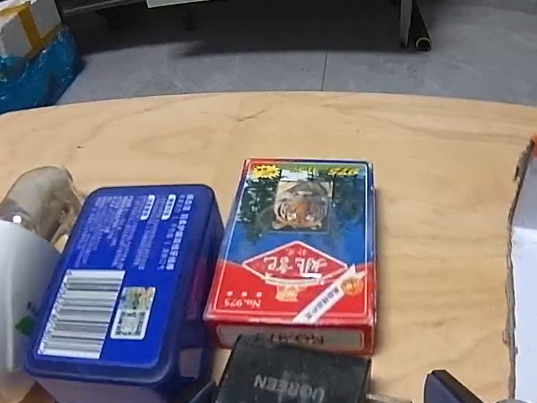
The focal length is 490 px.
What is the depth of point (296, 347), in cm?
14.7
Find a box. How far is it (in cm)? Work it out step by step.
Location: (295, 274)
Edges: (221, 250), (375, 258)
Apparent span = √((375 − 221)² + (258 − 250)²) = 154 px
Real span ≈ 5.6 cm
Distance = focal length × real span / apparent span = 490 × 5.6 / 154 = 17.8 cm
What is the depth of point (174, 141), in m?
0.25
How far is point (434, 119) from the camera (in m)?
0.25
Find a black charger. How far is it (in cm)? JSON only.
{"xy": [288, 401], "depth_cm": 12.9}
